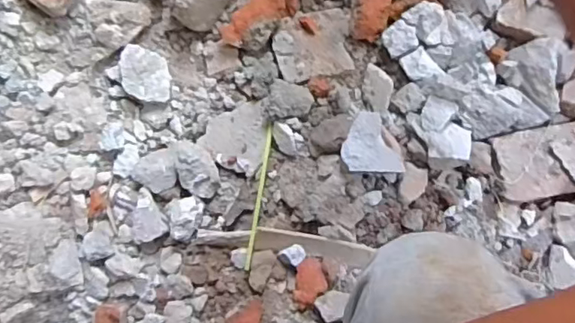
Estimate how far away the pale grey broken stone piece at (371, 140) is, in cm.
67.2
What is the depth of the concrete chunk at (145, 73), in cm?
72.8
